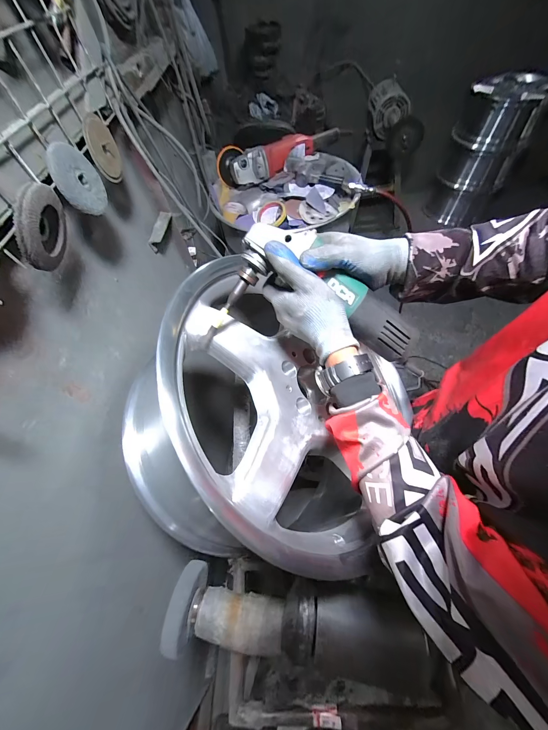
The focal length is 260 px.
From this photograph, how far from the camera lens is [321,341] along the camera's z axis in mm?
314

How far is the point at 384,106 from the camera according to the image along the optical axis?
1320 millimetres

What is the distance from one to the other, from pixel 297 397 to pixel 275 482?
0.137 meters

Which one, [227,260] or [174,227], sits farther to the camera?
[174,227]

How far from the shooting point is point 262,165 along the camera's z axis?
81.3cm

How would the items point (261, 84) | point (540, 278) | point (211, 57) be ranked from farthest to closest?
1. point (261, 84)
2. point (211, 57)
3. point (540, 278)

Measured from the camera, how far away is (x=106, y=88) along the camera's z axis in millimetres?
457

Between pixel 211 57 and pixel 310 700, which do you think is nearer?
pixel 310 700

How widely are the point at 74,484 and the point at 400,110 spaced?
2055 mm

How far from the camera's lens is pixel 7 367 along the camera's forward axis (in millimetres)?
328

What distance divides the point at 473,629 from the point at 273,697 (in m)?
0.436

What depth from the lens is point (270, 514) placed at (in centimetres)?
30.1

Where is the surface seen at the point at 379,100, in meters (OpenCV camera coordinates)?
(0.535, -1.341, 1.299)

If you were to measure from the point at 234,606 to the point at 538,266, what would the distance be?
0.633 metres

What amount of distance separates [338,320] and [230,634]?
492 mm

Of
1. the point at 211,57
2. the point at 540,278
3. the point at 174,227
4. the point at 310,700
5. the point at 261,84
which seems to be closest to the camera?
the point at 540,278

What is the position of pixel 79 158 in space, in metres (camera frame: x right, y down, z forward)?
(-0.279, -0.297, 0.368)

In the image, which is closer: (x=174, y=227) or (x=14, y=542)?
(x=14, y=542)

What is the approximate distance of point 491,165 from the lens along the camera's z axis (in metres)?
1.477

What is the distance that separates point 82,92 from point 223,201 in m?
0.469

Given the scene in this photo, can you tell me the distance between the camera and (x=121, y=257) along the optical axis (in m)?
0.547

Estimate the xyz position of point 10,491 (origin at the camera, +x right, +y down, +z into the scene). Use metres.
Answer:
(-0.336, 0.161, 0.326)

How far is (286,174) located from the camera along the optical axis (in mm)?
825
